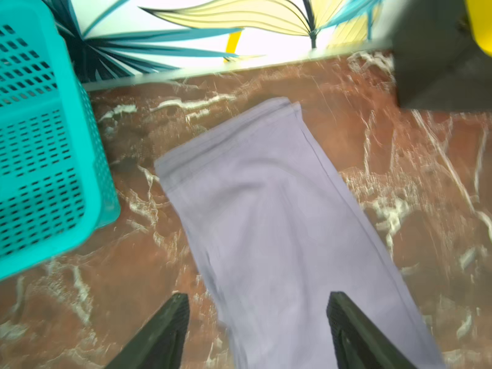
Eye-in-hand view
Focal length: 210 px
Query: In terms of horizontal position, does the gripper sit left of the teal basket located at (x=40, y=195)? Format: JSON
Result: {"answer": false}
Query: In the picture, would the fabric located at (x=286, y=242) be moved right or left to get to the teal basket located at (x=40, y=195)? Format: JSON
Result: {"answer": "left"}
